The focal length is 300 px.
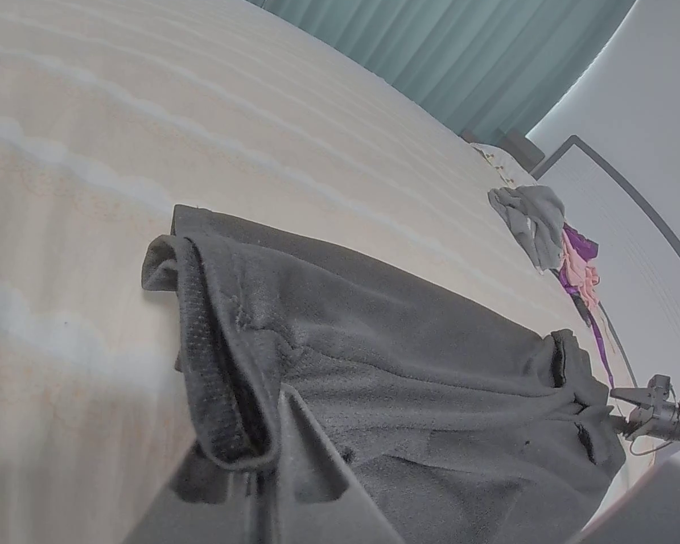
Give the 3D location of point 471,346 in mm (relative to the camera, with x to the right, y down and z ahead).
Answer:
(93, 52, 206)

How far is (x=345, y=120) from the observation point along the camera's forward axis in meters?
0.352

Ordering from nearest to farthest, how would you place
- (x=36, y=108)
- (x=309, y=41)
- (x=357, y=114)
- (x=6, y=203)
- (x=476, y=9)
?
(x=6, y=203) < (x=36, y=108) < (x=357, y=114) < (x=309, y=41) < (x=476, y=9)

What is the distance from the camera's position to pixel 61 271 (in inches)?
2.89

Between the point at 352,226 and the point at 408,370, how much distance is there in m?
0.103

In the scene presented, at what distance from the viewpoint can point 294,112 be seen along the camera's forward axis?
10.72 inches

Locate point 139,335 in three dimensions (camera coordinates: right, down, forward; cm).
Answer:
(-6.6, 2.3, 8.4)

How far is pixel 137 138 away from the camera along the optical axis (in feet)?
0.416

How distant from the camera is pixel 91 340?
0.072 meters

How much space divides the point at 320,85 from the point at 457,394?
443mm

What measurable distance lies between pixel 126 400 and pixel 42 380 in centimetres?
2.6

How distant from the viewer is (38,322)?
0.202ft

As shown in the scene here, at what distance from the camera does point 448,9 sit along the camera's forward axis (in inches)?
44.96

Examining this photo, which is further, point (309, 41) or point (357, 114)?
point (309, 41)

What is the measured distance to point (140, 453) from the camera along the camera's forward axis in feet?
0.217

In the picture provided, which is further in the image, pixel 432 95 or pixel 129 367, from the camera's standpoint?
pixel 432 95

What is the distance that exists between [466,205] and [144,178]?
0.470m

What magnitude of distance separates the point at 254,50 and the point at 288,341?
42.0 centimetres

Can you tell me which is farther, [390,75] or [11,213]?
[390,75]

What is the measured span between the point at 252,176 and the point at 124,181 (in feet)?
0.260

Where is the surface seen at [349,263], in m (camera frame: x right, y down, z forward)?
(0.005, -0.005, 0.161)

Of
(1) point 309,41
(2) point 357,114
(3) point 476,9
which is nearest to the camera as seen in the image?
(2) point 357,114

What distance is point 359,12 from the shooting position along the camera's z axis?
1.128 m
